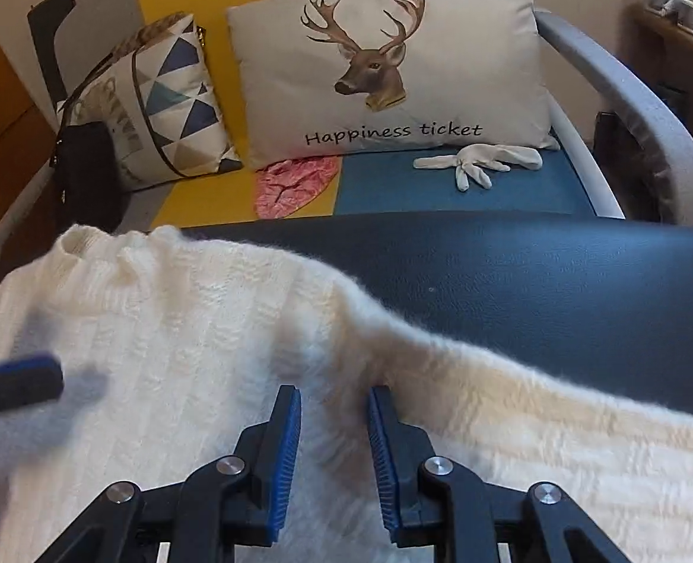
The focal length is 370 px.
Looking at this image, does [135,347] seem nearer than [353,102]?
Yes

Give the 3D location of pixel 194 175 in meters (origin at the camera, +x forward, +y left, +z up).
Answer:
(0.671, 0.305, 0.217)

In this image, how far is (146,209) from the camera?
0.671 meters

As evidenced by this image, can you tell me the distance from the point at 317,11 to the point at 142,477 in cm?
58.9

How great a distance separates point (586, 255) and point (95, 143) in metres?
0.795

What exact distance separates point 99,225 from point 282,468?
0.752 metres

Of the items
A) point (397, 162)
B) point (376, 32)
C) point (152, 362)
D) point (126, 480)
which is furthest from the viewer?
point (397, 162)

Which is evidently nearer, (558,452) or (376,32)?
(558,452)

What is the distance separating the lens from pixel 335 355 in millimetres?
149

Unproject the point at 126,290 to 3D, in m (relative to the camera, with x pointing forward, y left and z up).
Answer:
(0.207, 0.144, -0.004)

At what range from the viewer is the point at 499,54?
0.419m

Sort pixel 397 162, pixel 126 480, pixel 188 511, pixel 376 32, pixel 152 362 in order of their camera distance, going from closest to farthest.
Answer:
pixel 188 511 → pixel 126 480 → pixel 152 362 → pixel 376 32 → pixel 397 162

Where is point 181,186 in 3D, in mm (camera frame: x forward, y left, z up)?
(683, 339, 200)

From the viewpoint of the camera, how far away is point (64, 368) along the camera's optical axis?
0.184 meters

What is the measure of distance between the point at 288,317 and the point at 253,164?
0.530m

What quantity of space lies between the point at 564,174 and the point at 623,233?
1.195 ft

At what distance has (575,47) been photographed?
359 millimetres

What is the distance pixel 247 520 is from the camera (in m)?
0.061

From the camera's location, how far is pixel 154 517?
57 millimetres

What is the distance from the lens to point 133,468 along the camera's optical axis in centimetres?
13.6

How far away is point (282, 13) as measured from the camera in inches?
17.80

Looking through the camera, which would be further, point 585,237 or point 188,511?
point 585,237

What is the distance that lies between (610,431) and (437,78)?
49.4cm
